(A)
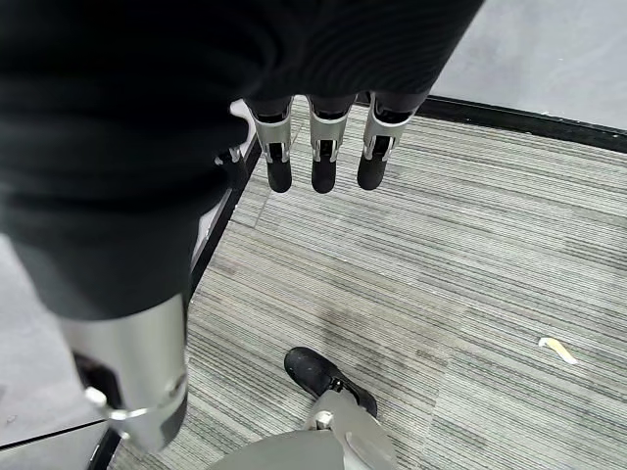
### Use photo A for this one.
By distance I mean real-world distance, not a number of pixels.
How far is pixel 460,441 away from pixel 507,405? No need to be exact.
10 centimetres

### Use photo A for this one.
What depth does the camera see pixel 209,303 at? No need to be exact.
72 centimetres

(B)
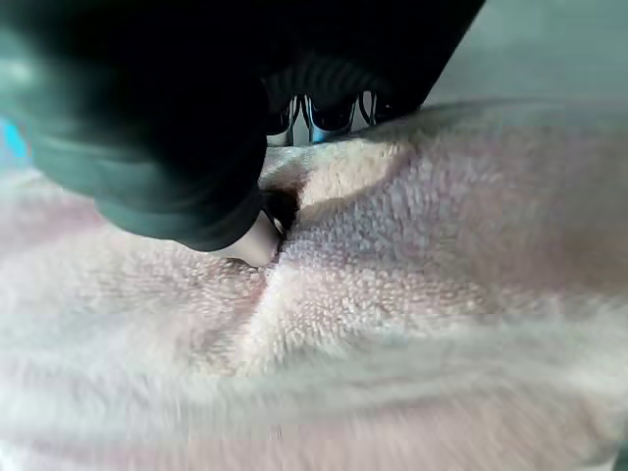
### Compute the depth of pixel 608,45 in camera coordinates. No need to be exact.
16 centimetres

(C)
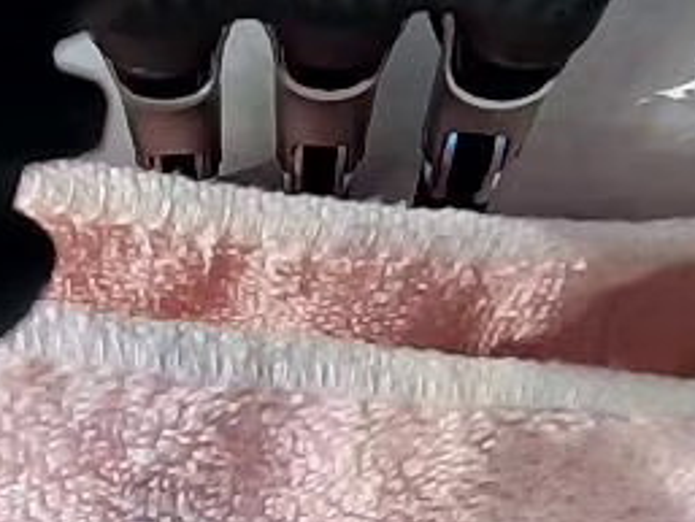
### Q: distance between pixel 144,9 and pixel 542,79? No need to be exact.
5 centimetres

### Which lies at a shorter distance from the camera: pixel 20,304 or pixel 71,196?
pixel 20,304

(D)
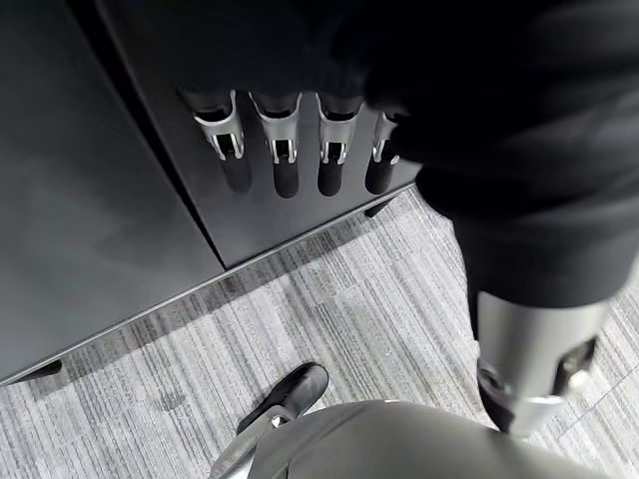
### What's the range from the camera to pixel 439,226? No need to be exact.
70 centimetres

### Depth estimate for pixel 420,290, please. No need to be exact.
65 centimetres

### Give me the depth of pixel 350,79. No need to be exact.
7 centimetres

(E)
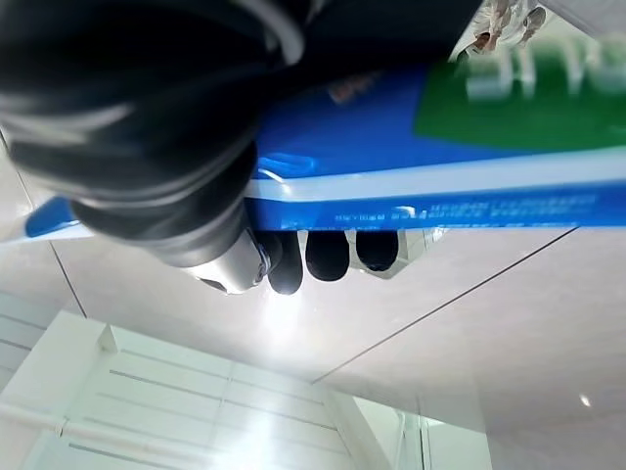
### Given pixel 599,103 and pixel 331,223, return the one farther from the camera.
pixel 331,223

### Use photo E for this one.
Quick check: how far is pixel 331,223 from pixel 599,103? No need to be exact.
7 centimetres

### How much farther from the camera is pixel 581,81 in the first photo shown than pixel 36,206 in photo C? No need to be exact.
39 centimetres

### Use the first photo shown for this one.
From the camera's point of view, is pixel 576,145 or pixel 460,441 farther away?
pixel 576,145

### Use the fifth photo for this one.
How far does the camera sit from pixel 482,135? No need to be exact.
7 centimetres

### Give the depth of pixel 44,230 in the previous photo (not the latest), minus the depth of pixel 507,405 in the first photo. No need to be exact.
-34 centimetres

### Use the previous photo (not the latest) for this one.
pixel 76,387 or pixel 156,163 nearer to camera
pixel 156,163

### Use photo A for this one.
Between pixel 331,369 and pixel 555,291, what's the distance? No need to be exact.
42 centimetres

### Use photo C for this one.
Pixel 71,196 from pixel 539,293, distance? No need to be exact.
7 centimetres

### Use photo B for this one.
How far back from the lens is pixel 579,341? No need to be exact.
13 centimetres

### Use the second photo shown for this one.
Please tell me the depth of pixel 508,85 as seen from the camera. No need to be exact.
17 centimetres

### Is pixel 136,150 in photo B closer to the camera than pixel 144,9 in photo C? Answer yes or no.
yes

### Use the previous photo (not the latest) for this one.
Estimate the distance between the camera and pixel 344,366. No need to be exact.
58 centimetres

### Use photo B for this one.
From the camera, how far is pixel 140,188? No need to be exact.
7 centimetres

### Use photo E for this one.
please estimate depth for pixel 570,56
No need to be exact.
7 centimetres

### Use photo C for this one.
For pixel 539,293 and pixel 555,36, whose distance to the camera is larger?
pixel 539,293

